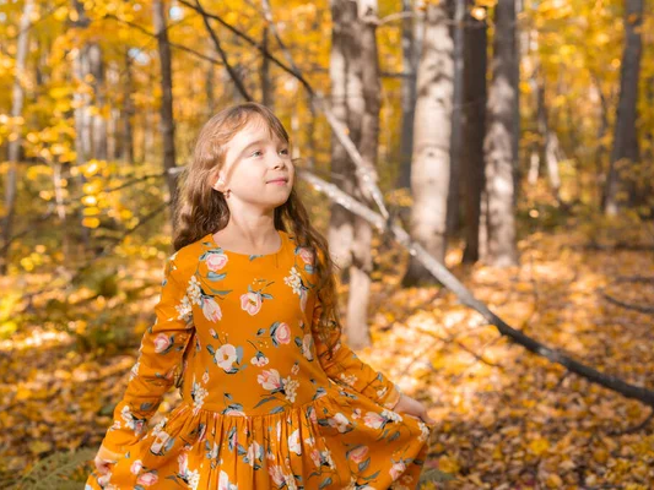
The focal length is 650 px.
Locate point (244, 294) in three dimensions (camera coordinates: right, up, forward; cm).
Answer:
(-25, -15, 199)

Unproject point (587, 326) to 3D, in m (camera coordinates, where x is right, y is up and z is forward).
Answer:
(2.40, -0.75, 5.99)

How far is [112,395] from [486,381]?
299 centimetres

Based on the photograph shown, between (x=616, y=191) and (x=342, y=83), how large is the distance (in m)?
8.32

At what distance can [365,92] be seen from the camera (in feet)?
18.6

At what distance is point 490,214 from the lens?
351 inches

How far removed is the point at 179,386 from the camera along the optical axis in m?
2.21

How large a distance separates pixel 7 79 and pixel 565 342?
9.46 m

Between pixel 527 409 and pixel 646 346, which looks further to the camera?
pixel 646 346

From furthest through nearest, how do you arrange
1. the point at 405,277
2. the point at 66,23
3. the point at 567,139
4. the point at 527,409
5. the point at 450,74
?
the point at 567,139 > the point at 66,23 > the point at 405,277 > the point at 450,74 > the point at 527,409

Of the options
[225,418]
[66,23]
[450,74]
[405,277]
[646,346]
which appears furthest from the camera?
[66,23]

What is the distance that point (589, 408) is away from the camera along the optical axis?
4.30m

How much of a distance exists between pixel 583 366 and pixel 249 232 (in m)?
1.91

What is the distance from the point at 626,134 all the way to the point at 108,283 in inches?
356

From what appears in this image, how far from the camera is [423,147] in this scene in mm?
6795

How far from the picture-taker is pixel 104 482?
2.03 metres

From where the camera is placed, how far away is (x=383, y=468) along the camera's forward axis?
2154 mm

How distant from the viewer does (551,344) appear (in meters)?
5.59

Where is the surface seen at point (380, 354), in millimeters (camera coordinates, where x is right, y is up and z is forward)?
(467, -950, 5594)

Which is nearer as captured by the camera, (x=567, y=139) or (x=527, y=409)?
(x=527, y=409)

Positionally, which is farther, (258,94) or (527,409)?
(258,94)

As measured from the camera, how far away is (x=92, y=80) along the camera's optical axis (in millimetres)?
6164

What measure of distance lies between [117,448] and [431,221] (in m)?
5.46
